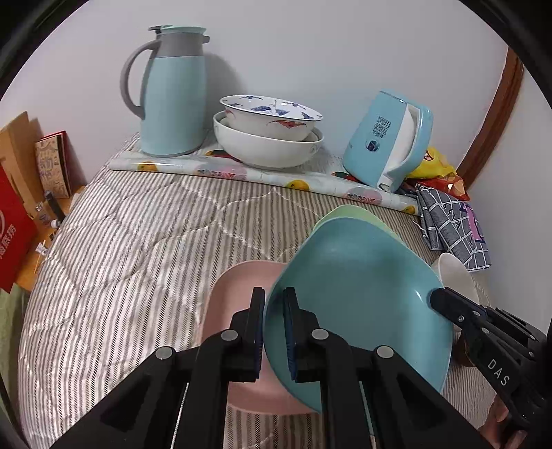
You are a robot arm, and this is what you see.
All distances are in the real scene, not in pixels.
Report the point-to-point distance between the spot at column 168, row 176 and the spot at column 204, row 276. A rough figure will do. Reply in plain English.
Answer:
Somewhere around 0.19 m.
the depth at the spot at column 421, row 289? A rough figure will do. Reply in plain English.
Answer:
0.15 m from the camera.
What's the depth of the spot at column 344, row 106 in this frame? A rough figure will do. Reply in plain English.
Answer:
It's 0.40 m away.
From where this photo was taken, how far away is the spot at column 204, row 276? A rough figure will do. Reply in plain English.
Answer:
About 0.22 m from the camera.
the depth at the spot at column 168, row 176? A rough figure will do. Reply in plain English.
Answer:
Looks like 0.30 m.
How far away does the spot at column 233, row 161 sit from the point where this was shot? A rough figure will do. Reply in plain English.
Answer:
Close to 0.33 m.
